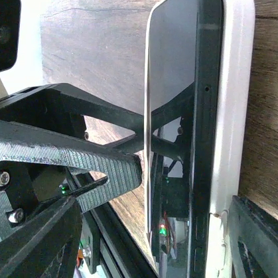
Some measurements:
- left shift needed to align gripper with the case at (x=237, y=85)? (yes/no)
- no
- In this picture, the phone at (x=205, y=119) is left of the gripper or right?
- right
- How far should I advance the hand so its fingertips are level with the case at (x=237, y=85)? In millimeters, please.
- approximately 9 mm
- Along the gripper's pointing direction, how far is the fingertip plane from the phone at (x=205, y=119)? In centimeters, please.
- approximately 0.6 cm
